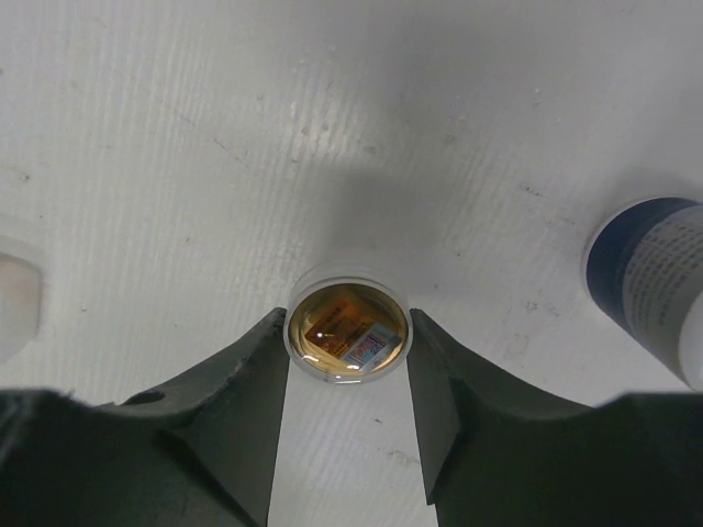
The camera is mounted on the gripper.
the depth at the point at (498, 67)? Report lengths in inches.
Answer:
about 5.8 inches
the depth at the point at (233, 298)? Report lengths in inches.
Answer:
about 7.2 inches
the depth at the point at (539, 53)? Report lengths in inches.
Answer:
about 5.7 inches
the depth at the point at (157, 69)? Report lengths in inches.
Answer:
about 6.2 inches
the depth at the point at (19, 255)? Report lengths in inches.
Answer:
about 7.3 inches
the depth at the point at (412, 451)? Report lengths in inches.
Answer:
about 7.9 inches
